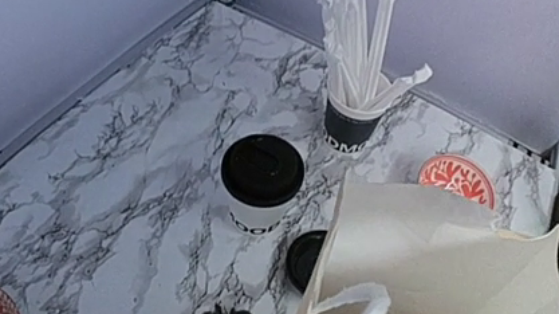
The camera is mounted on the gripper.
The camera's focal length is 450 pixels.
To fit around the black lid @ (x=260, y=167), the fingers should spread 8.6 cm.
